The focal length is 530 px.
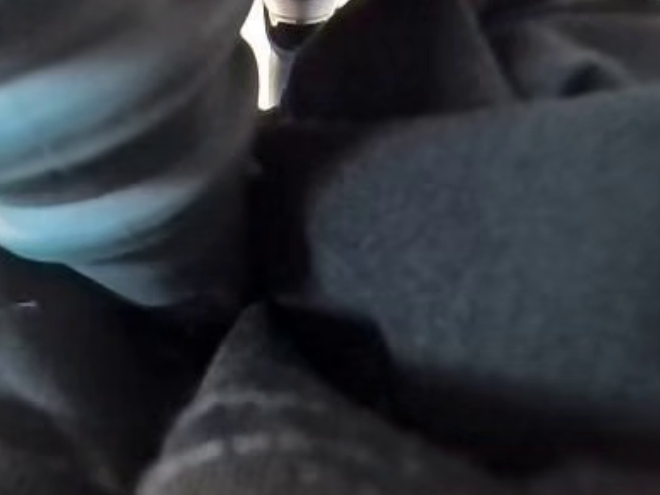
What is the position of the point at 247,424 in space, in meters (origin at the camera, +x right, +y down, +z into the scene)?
(-0.012, 0.026, 0.075)

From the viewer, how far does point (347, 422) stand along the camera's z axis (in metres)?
0.079

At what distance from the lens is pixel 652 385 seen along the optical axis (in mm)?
81

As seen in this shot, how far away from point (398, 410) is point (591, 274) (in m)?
0.033

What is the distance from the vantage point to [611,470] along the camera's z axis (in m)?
0.082

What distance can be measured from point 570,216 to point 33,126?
2.87 inches

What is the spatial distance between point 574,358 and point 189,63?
0.212 feet

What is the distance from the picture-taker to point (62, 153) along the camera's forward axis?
0.190 ft

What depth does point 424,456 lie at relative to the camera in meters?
0.079

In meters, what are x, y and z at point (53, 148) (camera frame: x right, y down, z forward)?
(-0.031, -0.011, 0.058)

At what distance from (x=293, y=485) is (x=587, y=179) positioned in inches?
2.33

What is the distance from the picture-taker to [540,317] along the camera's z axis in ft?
0.271

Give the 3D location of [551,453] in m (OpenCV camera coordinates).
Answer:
(0.032, 0.030, 0.084)

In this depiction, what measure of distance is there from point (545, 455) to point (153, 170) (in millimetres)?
68

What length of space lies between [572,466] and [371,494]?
0.102 feet

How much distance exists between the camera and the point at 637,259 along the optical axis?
0.081m

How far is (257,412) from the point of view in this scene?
7.7cm

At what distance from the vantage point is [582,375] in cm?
8.2
